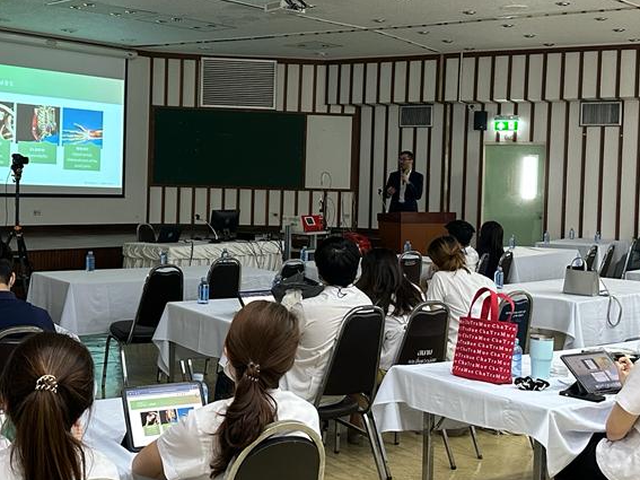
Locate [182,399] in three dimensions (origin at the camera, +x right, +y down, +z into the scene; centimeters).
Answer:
(-46, 54, 308)

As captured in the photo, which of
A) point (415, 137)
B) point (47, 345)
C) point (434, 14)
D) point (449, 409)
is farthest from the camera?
point (415, 137)

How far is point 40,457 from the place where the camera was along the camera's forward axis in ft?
6.56

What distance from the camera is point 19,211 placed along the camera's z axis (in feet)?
43.0

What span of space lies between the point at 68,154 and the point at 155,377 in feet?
23.6

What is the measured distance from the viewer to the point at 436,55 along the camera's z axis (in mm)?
15087

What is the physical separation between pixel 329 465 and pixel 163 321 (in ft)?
5.26

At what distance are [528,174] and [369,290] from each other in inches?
389

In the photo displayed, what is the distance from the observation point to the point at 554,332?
7393 millimetres

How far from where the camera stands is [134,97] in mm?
14688

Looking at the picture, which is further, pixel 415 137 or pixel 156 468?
pixel 415 137

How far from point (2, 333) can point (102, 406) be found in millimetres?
526

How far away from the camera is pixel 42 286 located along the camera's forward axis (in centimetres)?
759

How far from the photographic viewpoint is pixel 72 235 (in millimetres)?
14160

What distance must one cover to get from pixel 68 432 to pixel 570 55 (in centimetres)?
1323

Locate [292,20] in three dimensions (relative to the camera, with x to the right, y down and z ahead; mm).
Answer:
(-353, -2853, 11823)

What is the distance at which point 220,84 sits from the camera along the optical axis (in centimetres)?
1537

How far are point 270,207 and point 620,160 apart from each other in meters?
5.66

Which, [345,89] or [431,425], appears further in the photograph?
[345,89]

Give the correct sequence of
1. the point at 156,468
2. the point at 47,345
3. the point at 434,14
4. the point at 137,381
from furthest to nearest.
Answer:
1. the point at 434,14
2. the point at 137,381
3. the point at 156,468
4. the point at 47,345

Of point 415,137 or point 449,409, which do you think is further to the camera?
point 415,137

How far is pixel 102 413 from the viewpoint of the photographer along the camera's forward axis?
337cm

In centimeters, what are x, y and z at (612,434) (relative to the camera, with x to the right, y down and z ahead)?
(106, 71, 351)
